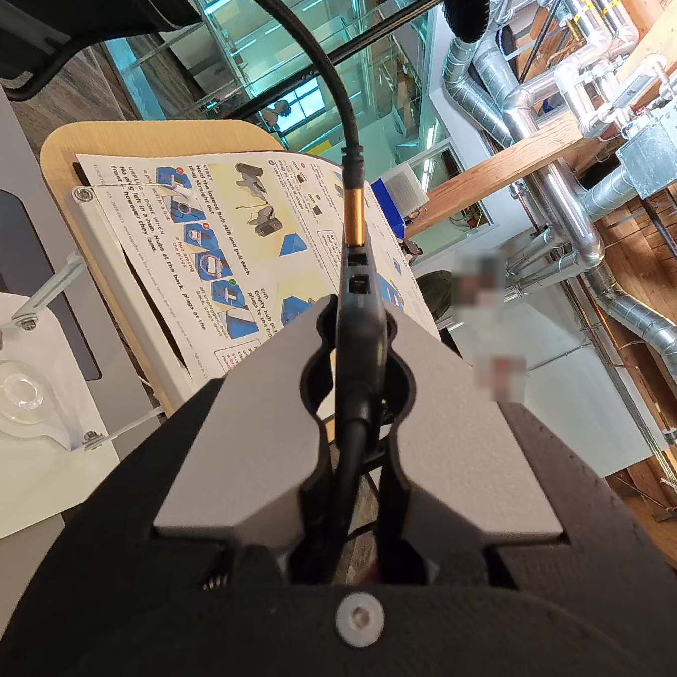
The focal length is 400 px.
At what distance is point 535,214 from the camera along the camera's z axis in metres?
3.791

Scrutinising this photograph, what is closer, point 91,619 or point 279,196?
point 91,619

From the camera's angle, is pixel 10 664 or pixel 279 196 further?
pixel 279 196

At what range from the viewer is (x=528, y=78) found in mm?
3509

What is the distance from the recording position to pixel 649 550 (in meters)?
0.059

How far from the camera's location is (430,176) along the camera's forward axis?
4.883 meters

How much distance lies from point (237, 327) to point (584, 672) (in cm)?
34.7

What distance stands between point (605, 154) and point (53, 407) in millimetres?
3758

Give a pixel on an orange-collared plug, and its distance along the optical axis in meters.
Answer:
(354, 216), 0.129 meters

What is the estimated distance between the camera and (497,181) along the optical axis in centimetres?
255.4

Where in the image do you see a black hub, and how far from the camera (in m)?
[358,329], 0.093 m

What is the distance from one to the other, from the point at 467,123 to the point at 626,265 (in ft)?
6.546

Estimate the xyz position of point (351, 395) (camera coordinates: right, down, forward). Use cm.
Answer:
(0.3, 1.2, 8.7)

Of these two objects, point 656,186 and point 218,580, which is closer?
point 218,580

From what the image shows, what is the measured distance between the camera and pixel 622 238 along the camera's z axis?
11.066 ft

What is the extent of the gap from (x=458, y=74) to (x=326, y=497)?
4.005 metres

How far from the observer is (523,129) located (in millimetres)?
2721

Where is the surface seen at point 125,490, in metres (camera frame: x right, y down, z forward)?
(-0.036, 0.026, 0.071)

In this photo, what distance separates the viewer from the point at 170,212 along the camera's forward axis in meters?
0.366
